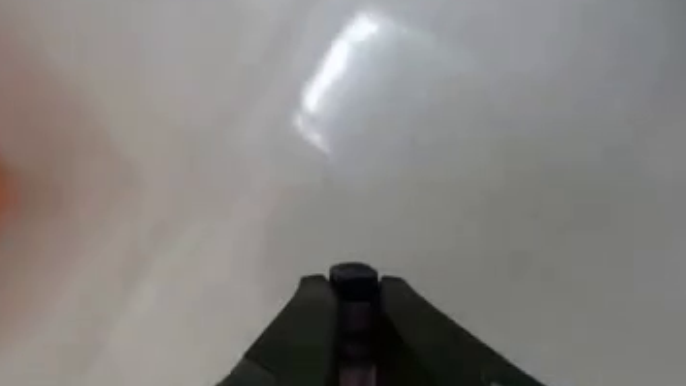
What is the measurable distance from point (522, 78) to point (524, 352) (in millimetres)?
68

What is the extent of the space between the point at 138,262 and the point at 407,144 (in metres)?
0.082

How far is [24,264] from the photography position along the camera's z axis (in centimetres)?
18.1

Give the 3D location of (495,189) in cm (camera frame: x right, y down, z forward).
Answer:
(3.8, -0.1, 16.0)

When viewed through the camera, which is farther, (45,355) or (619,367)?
(45,355)

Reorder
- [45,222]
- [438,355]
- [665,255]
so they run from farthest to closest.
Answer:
[45,222] > [665,255] > [438,355]

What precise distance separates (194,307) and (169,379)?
0.074ft

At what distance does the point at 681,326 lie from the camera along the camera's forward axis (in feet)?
0.506

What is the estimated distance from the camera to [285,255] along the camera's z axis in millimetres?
169

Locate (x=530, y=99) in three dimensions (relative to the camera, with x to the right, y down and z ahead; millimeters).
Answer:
(45, -23, 158)

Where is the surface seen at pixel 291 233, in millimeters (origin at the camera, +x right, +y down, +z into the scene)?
(-14, 11, 168)

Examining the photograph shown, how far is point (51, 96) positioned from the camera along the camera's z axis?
17.8cm

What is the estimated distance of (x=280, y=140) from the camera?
0.168 metres

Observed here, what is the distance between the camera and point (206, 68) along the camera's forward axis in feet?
0.558

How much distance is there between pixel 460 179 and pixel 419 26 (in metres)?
0.040

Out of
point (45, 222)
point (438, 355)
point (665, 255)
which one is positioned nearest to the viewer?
point (438, 355)

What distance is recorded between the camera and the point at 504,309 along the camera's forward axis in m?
0.161

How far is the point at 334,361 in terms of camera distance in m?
0.076

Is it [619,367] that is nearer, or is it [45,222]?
[619,367]

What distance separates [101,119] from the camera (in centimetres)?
17.5

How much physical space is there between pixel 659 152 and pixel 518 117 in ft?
0.110

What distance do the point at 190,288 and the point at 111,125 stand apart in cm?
5.2
